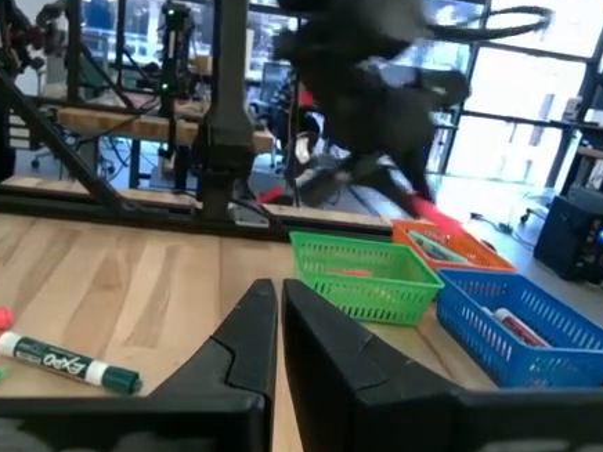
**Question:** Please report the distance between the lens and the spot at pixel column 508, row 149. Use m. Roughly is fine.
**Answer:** 4.90 m

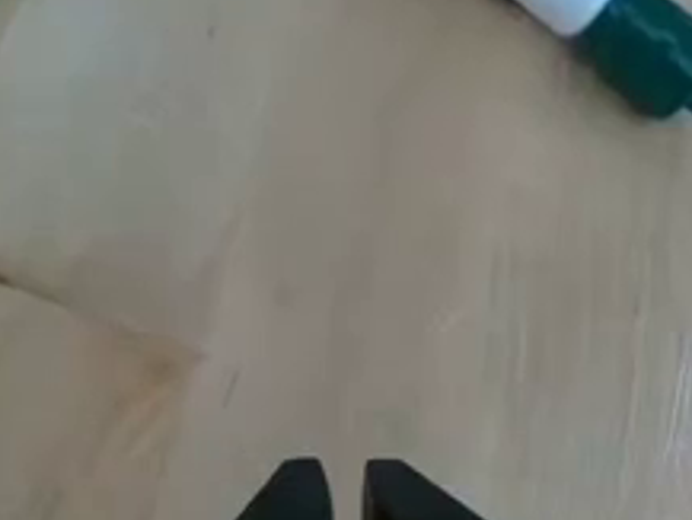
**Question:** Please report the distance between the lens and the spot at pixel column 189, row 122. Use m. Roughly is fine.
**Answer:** 0.16 m

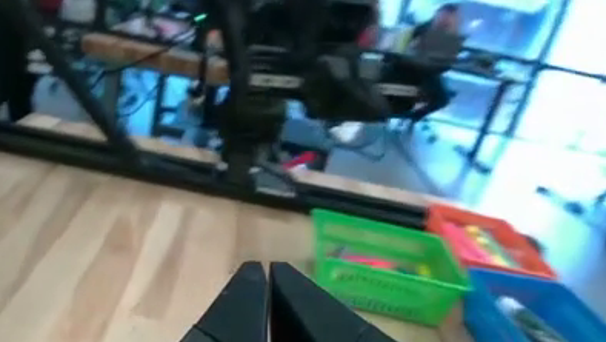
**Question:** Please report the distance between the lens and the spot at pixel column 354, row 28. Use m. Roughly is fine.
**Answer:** 0.48 m

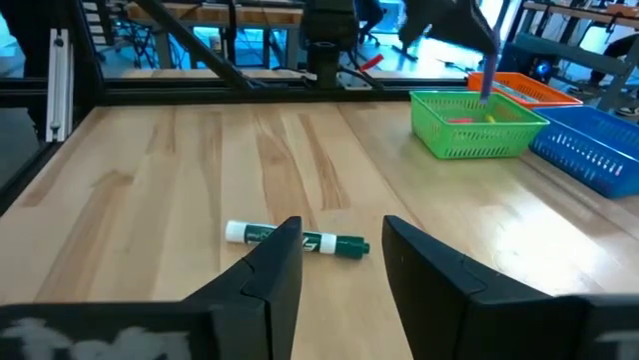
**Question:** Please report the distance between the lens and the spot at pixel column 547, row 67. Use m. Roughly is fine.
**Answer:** 2.91 m

